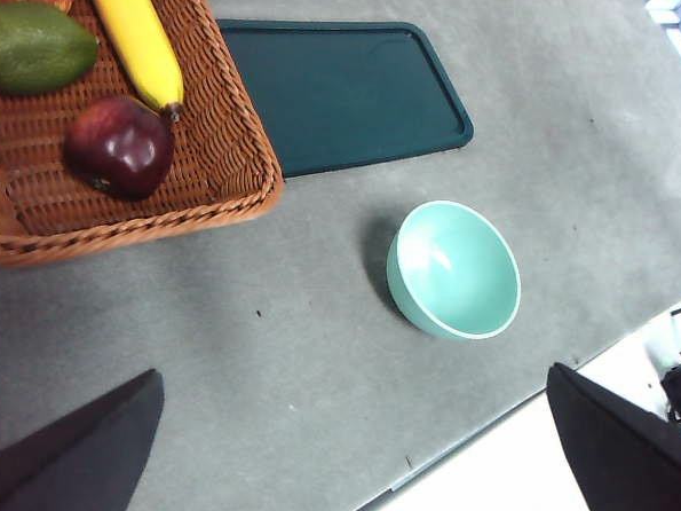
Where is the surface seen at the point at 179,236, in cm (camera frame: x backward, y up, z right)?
(-38.6, 1.4, -11.8)

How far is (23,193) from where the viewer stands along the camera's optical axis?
345 mm

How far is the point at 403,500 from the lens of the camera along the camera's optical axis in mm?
378

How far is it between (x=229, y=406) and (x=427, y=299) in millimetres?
196

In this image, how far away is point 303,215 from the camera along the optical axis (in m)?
0.44

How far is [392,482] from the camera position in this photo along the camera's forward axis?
0.38m

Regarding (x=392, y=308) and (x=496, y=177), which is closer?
(x=392, y=308)

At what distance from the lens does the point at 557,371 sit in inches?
4.54

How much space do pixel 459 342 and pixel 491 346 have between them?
3.6cm

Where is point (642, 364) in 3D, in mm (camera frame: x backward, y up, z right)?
(-544, -116, 320)

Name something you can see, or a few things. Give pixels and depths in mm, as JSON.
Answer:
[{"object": "wicker basket", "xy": [229, 152], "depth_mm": 390}, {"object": "plum", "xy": [120, 146], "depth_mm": 326}, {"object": "banana", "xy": [136, 39], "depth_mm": 384}]

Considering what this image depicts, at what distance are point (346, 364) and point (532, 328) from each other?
0.21 meters

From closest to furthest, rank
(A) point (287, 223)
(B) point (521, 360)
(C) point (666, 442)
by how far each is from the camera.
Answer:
(C) point (666, 442)
(A) point (287, 223)
(B) point (521, 360)

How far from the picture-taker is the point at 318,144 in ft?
1.55

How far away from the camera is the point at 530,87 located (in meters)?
0.67

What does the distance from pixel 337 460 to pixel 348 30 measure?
1.398ft

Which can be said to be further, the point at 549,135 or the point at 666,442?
the point at 549,135

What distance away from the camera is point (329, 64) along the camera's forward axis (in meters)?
0.52
